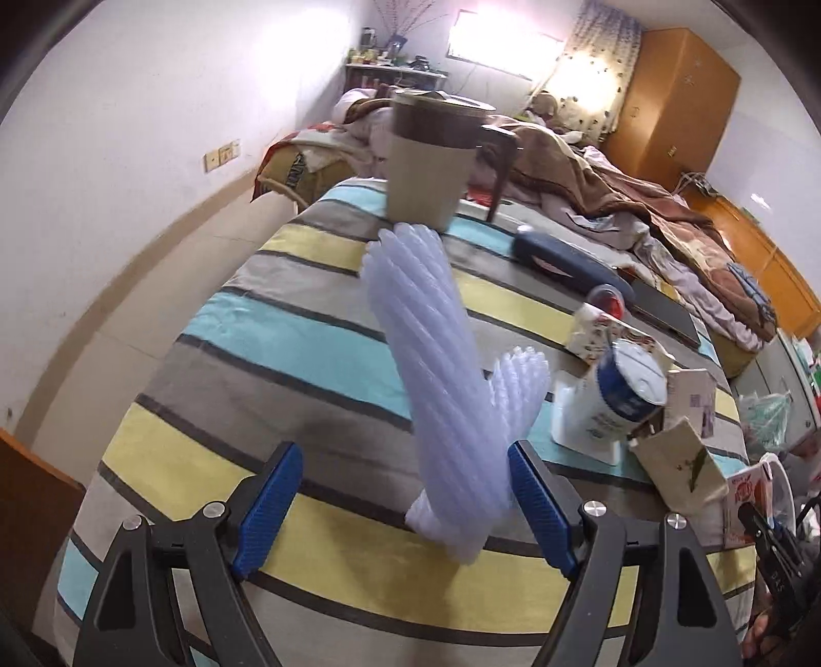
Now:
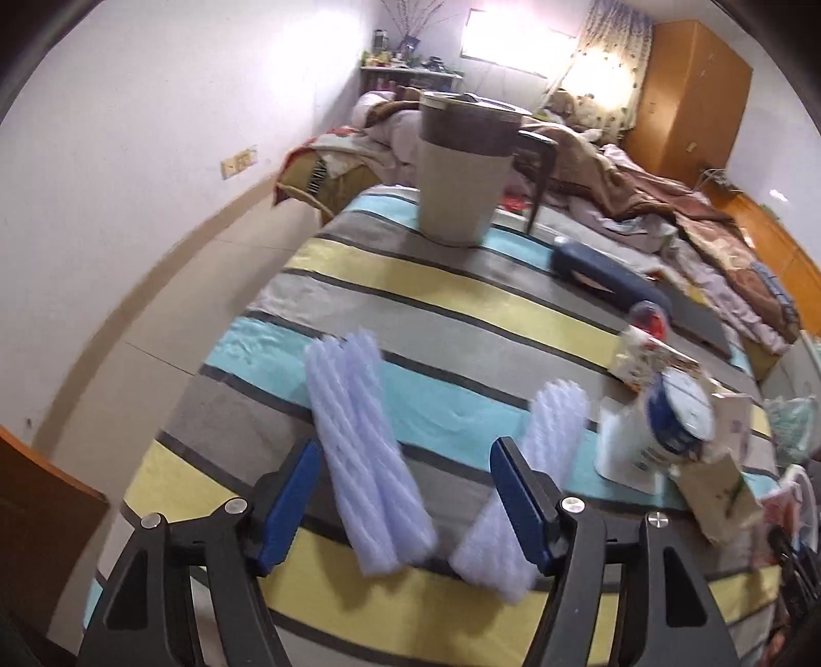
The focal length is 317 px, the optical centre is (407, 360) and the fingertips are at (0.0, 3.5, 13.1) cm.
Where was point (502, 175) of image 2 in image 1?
[466, 167]
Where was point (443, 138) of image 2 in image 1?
[412, 132]
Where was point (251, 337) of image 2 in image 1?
[226, 309]
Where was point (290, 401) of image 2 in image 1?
[259, 365]
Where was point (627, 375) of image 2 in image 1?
[582, 350]
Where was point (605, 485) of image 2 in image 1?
[560, 452]
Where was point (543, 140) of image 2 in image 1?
[506, 134]
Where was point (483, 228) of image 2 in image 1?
[447, 216]
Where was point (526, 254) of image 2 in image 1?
[488, 241]
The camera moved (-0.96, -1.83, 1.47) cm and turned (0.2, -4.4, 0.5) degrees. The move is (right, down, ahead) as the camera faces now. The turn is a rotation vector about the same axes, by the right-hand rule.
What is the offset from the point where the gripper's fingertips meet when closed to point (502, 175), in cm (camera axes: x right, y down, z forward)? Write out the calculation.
Match in image 1: (466, 167)
Lens distortion: too large to triangulate
Depth ≈ 22.0 cm
Right of the camera ≈ 7.8 cm
Down from the camera ≈ -15.2 cm
From the fingertips = (right, down, depth) - fingertips = (7.8, -15.2, 22.0) - (0.0, 3.5, 13.1) = (7.8, -18.7, 8.9) cm
Would the fingertips close on that exact spot? no
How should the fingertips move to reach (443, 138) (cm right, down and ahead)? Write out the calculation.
Match in image 1: (412, 132)
Lens distortion: too large to triangulate
Depth ≈ 19.5 cm
Right of the camera ≈ 2.8 cm
Down from the camera ≈ -16.7 cm
From the fingertips = (right, down, depth) - fingertips = (2.8, -16.7, 19.5) - (0.0, 3.5, 13.1) = (2.8, -20.2, 6.4) cm
Would the fingertips close on that exact spot? no
